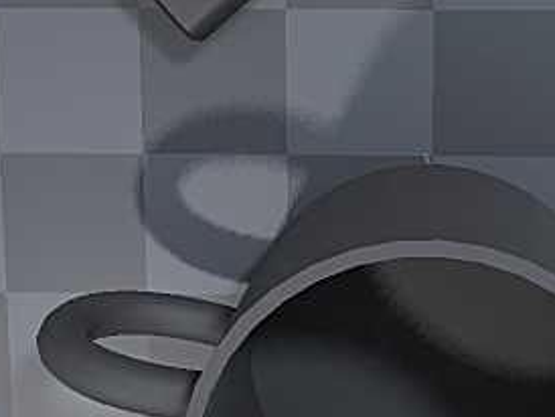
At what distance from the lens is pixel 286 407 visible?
30.5cm

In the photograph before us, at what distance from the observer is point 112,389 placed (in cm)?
24.0

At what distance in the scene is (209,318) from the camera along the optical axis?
28.3 cm

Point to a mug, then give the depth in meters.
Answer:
(410, 401), 0.301 meters

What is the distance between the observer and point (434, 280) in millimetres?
293

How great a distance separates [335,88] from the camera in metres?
0.291

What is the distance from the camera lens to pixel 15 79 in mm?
300

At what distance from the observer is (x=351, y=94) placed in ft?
0.953
